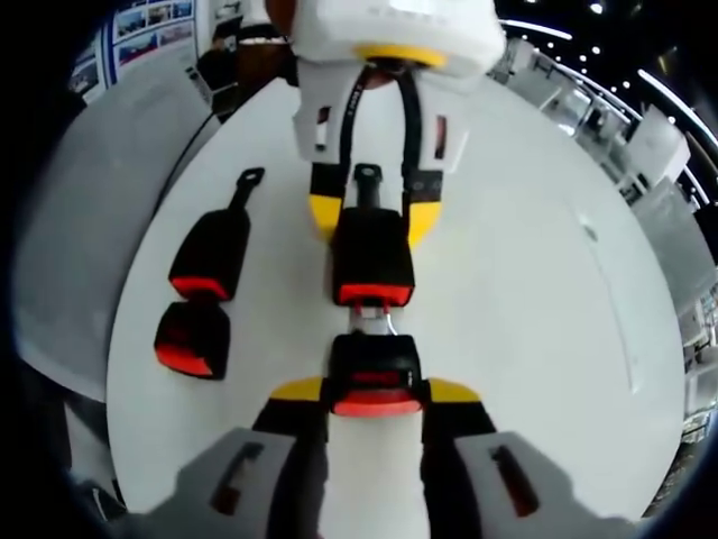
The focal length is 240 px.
Would you say the point at (279, 243) or the point at (488, 356) is farther from the camera? Answer: The point at (279, 243)
For this image, is the point at (432, 157) less than 27 centimeters away from the camera? Answer yes or no. Answer: Yes
closest to cam between the point at (410, 118) and the point at (361, 160)? Answer: The point at (410, 118)
Depth to the point at (291, 325), please. Answer: 14.9 centimeters
How far is the point at (358, 222) from where the picture was taken? Answer: 16.2 centimeters
In the actual world, the point at (291, 325) is how far from the point at (279, 243)? Answer: 6.9 centimeters
